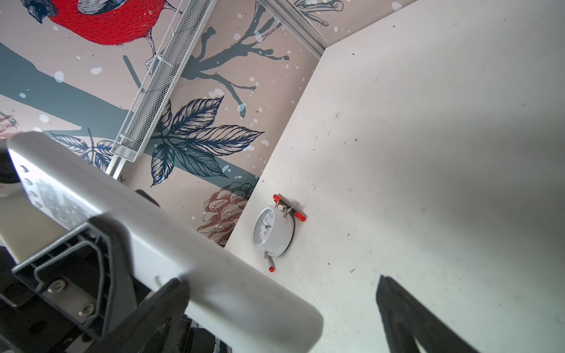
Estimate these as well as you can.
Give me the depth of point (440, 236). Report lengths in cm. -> 18.8 centimeters
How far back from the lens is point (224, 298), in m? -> 0.088 meters
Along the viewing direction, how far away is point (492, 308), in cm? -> 14.5 centimeters
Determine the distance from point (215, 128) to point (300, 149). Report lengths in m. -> 0.299 meters
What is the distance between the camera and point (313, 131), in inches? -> 18.5 inches
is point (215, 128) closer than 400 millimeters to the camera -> no
